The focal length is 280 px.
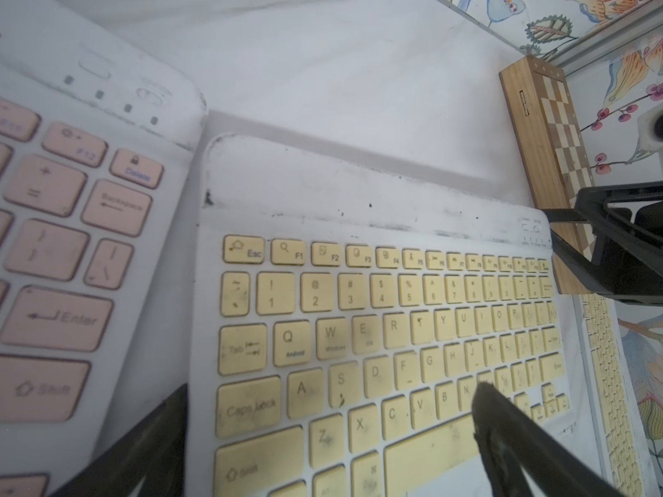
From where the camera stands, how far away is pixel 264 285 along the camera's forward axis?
0.10m

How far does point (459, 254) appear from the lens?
16.3 cm

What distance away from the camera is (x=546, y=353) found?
189 millimetres

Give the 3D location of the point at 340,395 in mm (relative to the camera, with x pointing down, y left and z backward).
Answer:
(54, -4, -111)

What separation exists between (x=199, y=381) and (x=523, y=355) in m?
0.19

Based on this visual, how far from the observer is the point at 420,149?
19.4 cm

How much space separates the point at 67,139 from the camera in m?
0.09

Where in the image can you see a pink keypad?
(30, 241)

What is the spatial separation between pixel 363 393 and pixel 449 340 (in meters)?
0.06

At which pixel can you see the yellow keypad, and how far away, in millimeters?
(374, 335), 124 millimeters

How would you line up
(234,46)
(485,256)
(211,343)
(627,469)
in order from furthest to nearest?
(627,469), (485,256), (234,46), (211,343)

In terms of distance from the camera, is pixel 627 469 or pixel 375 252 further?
pixel 627 469

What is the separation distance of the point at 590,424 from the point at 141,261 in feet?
1.42

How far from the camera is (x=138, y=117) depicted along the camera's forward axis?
0.10 m

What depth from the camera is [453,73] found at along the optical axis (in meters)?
0.24

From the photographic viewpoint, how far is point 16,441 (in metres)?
0.07

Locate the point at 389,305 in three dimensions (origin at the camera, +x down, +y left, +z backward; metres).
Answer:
(0.025, -0.028, -0.131)

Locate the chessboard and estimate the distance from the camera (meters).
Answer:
[555, 142], 0.281 meters

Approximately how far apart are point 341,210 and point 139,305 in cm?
8.3

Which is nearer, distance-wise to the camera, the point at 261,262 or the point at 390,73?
the point at 261,262
